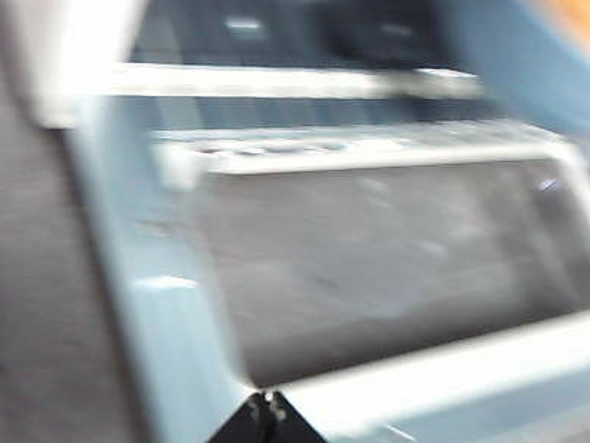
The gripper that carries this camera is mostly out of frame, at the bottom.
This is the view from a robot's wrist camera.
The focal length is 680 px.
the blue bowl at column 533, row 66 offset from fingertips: Right: 11 cm, up: 5 cm, forward: 19 cm.
